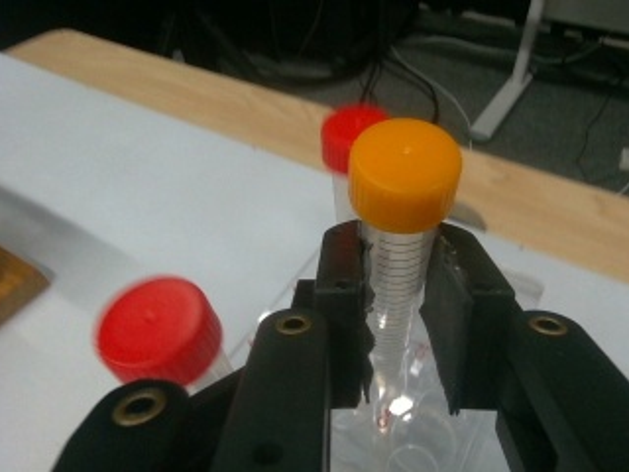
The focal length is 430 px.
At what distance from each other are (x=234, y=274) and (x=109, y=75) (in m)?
0.338

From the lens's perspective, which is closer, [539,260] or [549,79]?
[539,260]

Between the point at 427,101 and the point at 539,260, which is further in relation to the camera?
the point at 427,101

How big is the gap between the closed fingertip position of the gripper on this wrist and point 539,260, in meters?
0.165

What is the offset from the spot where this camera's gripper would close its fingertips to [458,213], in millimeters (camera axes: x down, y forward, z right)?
(-22, 179, 82)

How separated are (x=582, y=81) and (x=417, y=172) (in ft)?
5.839

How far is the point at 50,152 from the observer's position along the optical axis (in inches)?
13.72

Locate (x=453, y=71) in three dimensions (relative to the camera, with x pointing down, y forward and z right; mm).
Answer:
(-626, 1581, 529)

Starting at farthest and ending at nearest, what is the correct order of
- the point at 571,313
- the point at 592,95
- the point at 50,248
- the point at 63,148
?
the point at 592,95
the point at 63,148
the point at 50,248
the point at 571,313

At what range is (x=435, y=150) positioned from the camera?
0.065 metres

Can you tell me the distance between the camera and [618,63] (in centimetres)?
149.0

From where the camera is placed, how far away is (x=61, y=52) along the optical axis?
517 millimetres

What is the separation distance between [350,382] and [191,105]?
1.284 feet

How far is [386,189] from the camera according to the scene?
0.201ft

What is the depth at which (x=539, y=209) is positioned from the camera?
0.935 feet

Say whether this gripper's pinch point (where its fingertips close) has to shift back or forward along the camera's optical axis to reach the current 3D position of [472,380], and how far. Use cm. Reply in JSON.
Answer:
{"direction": "back", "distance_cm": 3.7}

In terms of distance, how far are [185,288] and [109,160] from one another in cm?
28.8

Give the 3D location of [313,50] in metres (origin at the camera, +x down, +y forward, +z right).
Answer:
(-0.645, 1.485, 0.000)

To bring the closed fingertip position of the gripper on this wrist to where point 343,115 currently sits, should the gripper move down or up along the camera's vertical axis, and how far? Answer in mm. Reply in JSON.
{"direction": "up", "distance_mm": 41}

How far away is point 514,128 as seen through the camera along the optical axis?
1.317m

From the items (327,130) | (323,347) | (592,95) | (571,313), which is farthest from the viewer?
(592,95)

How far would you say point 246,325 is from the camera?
22.6cm

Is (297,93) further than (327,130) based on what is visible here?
Yes

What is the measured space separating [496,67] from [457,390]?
1.771 m

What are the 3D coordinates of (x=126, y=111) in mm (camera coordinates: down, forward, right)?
(-107, 380, -159)

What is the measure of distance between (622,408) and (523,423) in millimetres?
21

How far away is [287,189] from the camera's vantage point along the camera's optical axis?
0.294 meters
